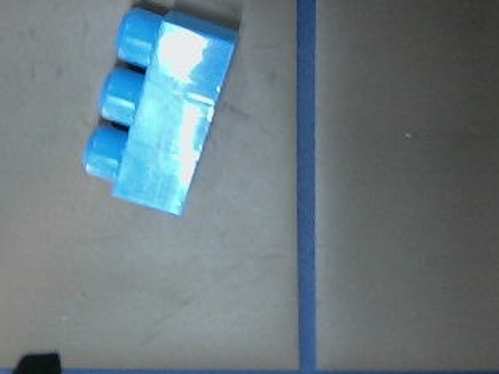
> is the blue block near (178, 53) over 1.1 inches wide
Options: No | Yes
Yes
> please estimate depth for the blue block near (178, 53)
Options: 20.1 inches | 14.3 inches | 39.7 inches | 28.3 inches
14.3 inches
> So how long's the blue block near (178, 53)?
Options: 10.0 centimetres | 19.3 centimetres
10.0 centimetres
